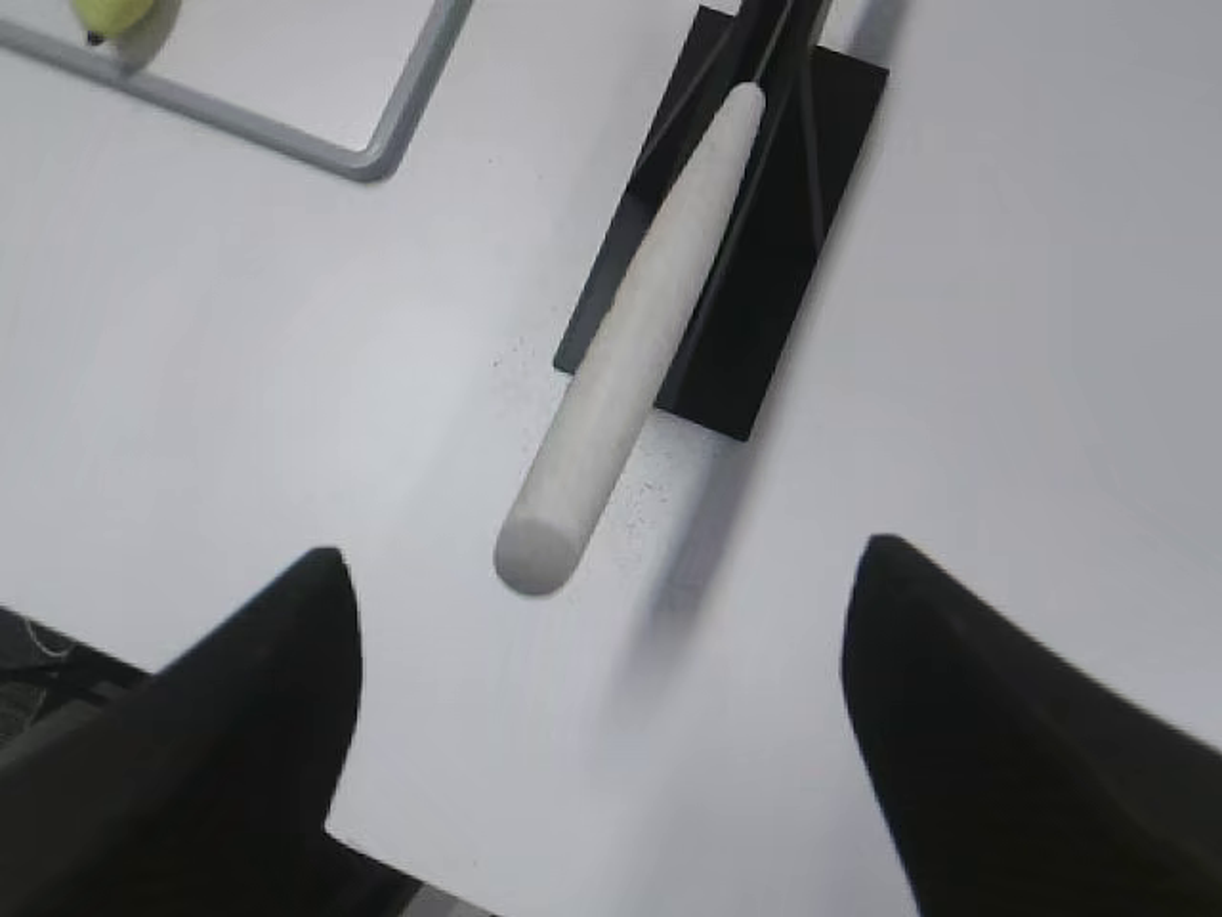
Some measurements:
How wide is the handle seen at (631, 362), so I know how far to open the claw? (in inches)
0.7 inches
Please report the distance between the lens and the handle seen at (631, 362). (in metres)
0.204 metres
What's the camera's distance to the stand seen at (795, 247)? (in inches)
13.7 inches
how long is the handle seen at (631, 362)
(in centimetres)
13.1 centimetres
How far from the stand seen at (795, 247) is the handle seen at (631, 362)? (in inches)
6.6 inches
